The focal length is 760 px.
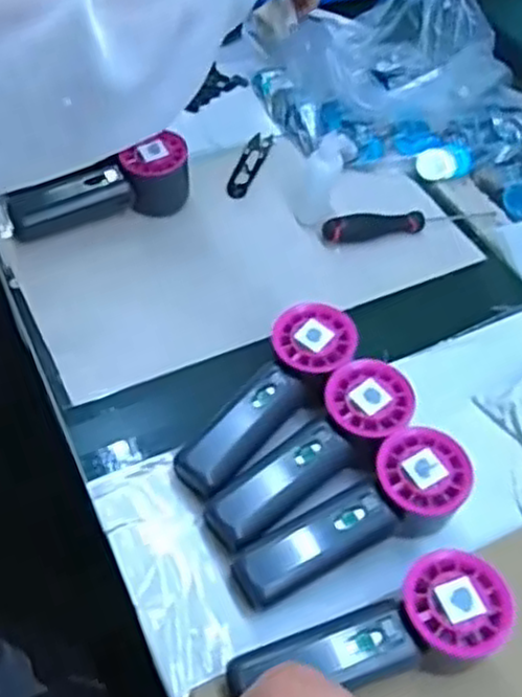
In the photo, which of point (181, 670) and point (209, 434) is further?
point (209, 434)

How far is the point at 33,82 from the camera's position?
1.579 ft

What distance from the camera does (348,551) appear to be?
0.460 meters

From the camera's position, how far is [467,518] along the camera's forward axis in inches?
20.25

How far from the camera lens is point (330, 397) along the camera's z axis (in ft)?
1.657

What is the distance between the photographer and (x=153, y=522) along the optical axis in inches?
19.05

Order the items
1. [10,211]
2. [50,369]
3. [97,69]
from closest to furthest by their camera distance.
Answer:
[97,69]
[50,369]
[10,211]

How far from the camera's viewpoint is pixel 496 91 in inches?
30.80

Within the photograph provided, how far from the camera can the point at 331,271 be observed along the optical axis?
64.7 cm

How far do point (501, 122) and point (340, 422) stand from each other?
0.413 metres

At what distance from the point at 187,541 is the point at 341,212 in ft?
1.080

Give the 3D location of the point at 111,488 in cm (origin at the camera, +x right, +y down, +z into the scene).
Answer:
(-10.0, 9.2, 49.3)

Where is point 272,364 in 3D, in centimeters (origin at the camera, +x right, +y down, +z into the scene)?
(0.7, 1.1, 52.2)

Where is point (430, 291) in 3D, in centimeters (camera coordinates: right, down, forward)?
(14.0, -4.8, 64.9)

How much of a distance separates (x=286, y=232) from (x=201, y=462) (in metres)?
0.260

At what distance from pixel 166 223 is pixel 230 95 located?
21.1 centimetres

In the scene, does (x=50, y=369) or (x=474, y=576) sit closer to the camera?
(x=474, y=576)

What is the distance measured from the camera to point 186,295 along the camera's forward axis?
0.604 metres

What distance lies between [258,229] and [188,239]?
0.063 metres

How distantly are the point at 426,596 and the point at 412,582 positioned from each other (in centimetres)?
1.2

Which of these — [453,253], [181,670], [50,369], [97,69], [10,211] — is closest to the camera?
[181,670]

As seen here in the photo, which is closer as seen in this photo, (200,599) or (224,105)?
(200,599)

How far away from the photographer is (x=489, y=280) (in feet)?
2.182
